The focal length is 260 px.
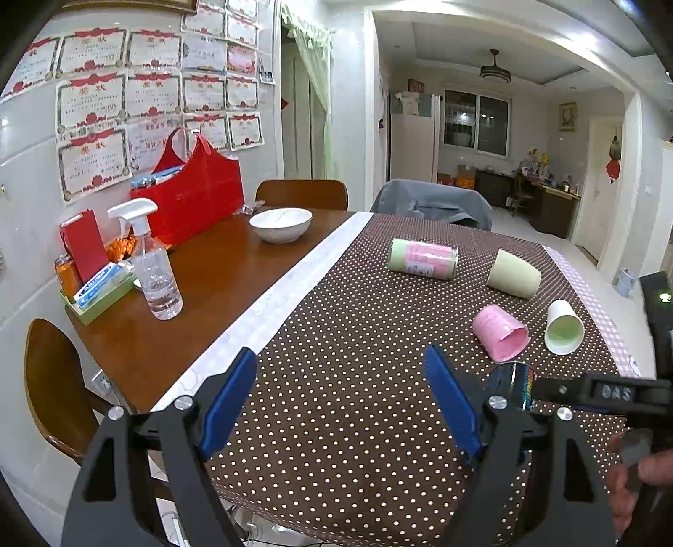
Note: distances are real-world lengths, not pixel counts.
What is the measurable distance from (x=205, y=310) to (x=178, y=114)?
85.7 centimetres

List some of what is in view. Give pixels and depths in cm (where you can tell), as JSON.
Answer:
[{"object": "green tray", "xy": [102, 295]}, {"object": "pale green cup", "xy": [512, 274], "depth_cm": 40.9}, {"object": "white bowl", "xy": [281, 224]}, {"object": "pink cup", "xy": [499, 338], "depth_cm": 28.6}, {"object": "spray bottle", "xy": [154, 269], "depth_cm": 35.8}, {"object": "brown dotted tablecloth", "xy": [358, 336], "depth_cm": 36.3}]

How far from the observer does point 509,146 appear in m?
3.632

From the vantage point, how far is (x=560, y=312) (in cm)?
29.6

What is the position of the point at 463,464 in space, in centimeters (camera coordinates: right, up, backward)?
(12.4, -18.2, -18.9)

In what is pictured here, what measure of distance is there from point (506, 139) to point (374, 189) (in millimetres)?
3526

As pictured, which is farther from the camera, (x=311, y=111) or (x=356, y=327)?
(x=311, y=111)

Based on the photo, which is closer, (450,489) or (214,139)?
(450,489)

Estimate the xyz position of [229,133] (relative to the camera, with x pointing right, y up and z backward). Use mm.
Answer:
(-524, 718, -1016)

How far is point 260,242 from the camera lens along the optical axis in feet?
2.178

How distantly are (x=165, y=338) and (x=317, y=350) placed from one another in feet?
0.832

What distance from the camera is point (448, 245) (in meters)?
0.636

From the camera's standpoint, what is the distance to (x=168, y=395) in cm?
25.5

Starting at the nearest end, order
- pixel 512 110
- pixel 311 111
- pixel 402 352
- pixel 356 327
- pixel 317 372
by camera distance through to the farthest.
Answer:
pixel 317 372 < pixel 402 352 < pixel 356 327 < pixel 311 111 < pixel 512 110

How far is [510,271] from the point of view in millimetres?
410

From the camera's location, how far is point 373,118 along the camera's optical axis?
2042mm

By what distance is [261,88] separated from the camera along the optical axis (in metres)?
1.116

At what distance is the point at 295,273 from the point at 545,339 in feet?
1.562
